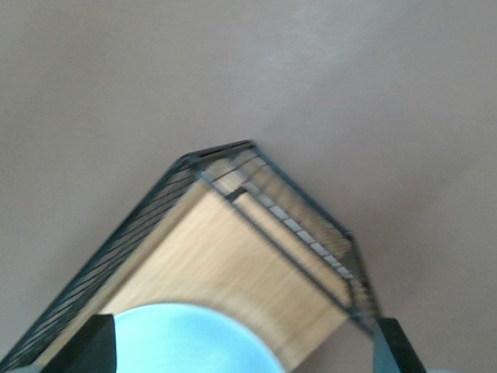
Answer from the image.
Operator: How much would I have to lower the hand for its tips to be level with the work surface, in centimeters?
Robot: 32.2
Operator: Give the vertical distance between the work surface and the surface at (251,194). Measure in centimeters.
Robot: 17.5
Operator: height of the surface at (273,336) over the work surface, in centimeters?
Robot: 15.8
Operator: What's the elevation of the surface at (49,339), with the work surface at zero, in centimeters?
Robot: 16.5
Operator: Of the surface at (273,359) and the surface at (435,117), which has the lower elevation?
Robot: surface at (435,117)
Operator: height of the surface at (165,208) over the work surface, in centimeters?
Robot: 15.1
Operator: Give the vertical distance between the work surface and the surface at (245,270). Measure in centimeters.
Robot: 15.8
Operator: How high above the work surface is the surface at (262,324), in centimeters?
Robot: 15.8
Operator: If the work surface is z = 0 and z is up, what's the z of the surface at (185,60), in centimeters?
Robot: 0.0
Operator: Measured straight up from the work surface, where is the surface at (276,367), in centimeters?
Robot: 17.1
